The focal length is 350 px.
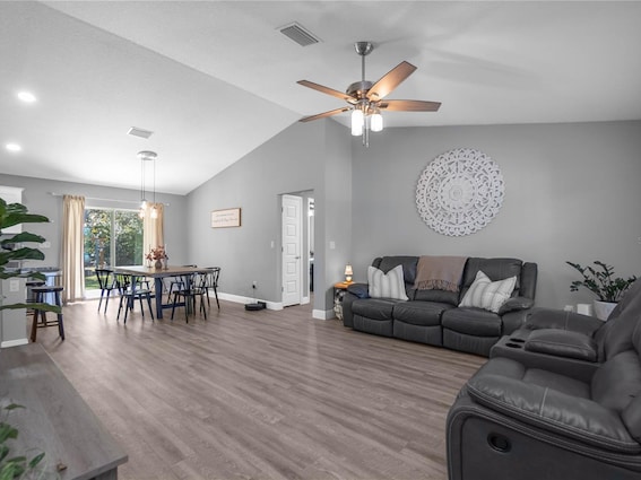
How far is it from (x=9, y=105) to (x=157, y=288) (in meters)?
3.04

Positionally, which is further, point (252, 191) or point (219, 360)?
point (252, 191)

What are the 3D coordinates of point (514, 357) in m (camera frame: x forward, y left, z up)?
(2.23, -1.23, -0.75)

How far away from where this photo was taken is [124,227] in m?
7.85

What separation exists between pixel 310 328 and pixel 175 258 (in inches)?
194

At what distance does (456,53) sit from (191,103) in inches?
138

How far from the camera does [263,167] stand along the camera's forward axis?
21.2 feet

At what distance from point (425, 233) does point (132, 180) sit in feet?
19.8

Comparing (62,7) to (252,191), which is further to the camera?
(252,191)

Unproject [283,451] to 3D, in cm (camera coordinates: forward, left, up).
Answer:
(204, 22, -124)

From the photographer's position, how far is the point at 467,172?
4813 millimetres

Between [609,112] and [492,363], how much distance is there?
137 inches

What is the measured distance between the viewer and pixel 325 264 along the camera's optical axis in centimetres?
540

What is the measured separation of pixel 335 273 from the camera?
219 inches

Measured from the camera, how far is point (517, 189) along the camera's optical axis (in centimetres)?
451

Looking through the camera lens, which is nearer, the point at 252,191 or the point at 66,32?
the point at 66,32

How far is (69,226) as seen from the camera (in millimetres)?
6805

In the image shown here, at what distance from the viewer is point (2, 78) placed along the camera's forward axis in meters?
3.85

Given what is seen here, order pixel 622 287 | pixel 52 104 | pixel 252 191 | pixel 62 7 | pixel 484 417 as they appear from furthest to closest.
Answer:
1. pixel 252 191
2. pixel 52 104
3. pixel 622 287
4. pixel 62 7
5. pixel 484 417

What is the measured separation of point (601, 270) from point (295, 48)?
165 inches

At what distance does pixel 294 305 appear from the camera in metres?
6.67

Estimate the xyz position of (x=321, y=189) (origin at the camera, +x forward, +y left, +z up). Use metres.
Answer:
(5.46, -0.02, 0.80)

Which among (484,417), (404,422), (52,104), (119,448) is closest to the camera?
(119,448)
